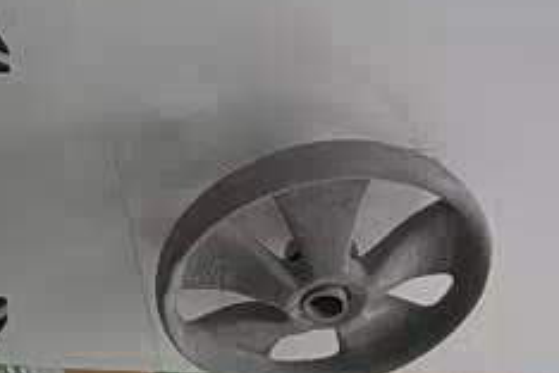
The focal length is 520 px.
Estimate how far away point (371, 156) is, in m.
0.348
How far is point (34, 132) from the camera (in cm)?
49.1
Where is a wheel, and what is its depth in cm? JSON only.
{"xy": [326, 225], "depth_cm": 40.1}
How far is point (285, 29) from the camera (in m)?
0.410
